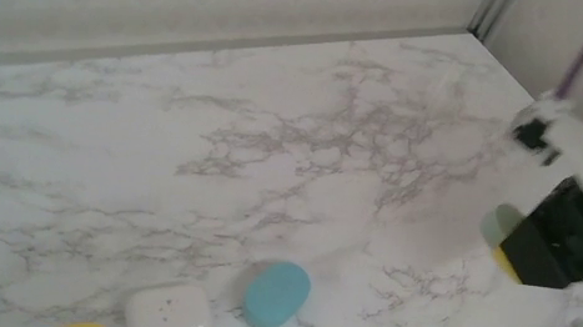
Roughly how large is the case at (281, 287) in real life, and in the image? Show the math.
Actual size ~ 6.1 cm
Edges: (247, 322), (301, 268)
Apparent size = sqrt((301 - 247)**2 + (322 - 268)**2) = 76 px
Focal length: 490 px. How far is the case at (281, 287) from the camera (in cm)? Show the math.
Depth = focal length * actual size / apparent size = 490 * 6.1 / 76 = 39.3 cm
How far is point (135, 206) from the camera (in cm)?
41.8
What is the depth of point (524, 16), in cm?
80.5
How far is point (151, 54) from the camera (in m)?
0.540
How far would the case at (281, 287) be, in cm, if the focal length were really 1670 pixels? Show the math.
Depth = focal length * actual size / apparent size = 1670 * 6.1 / 76 = 134.0 cm
